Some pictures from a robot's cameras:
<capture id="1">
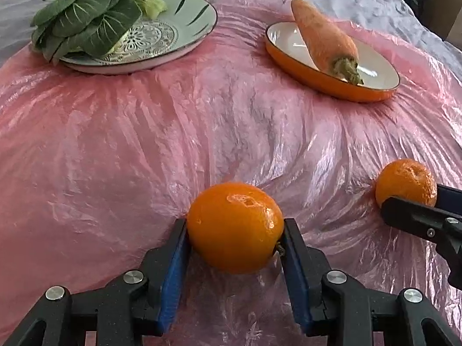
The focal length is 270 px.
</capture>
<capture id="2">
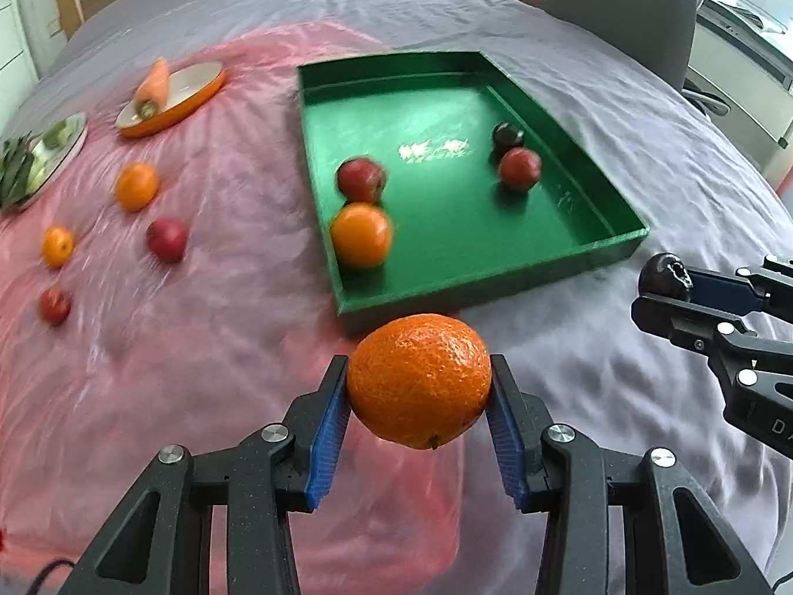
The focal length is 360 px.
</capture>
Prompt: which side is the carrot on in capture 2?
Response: left

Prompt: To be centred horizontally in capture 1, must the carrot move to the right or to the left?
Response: left

